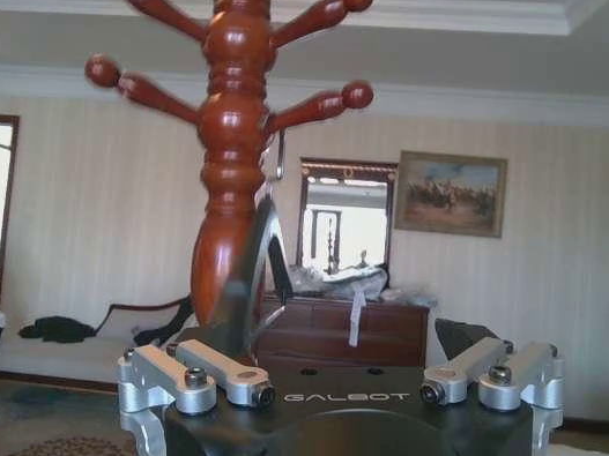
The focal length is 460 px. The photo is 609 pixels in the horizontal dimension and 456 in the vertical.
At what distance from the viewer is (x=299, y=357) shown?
303.4 cm

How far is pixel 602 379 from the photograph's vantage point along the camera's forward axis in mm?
3360

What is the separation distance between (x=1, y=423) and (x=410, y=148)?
3312mm

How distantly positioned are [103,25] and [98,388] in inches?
90.14

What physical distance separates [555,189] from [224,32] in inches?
140.90

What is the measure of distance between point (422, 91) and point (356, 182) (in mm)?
892

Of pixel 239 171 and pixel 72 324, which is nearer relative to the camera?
pixel 239 171

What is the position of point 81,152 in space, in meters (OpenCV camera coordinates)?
(-1.822, -0.615, 3.712)

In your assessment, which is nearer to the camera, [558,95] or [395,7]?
[395,7]

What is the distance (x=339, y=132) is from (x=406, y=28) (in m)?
1.11

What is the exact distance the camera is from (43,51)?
3354 millimetres

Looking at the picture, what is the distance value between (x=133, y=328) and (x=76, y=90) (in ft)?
6.59

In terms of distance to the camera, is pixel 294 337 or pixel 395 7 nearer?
pixel 395 7

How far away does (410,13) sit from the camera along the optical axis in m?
2.55

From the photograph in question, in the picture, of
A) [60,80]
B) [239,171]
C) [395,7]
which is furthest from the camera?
[60,80]

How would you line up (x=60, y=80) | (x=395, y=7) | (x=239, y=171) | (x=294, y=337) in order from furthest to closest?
1. (x=60, y=80)
2. (x=294, y=337)
3. (x=395, y=7)
4. (x=239, y=171)

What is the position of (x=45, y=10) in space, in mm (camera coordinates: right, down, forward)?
(-1553, -1305, 2709)

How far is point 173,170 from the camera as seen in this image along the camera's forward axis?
3.65m

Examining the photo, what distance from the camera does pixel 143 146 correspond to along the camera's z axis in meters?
3.68

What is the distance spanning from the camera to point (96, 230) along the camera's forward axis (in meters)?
3.67

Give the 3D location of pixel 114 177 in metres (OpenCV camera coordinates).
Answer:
(-1.533, -0.412, 3.684)

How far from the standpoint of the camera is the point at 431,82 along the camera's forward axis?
3385mm

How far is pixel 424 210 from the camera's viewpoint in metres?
3.50
